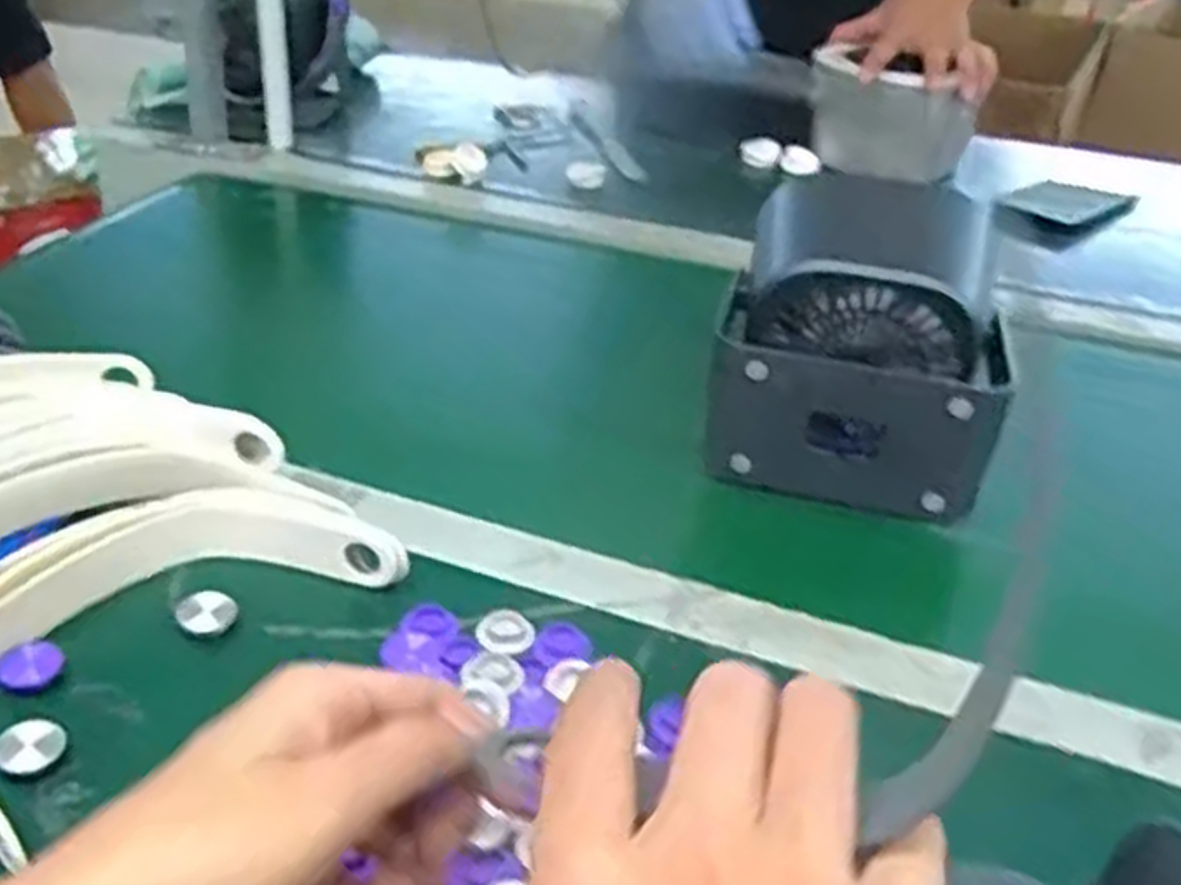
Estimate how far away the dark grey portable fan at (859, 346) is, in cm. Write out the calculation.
Endpoints: (863, 176), (863, 511)
True size: about 18.8 cm
Size in the image = 511 - 176 = 335 px
Focal length: about 1160 px
Distance from the camera = focal length * true size / size in the image = 1160 * 18.8 / 335 = 65.1 cm
